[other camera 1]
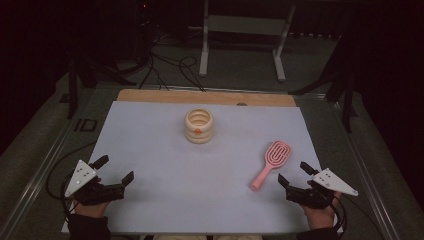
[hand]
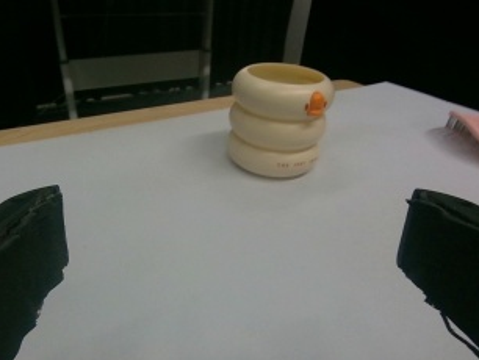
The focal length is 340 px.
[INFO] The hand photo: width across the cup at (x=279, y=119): 9.8 centimeters
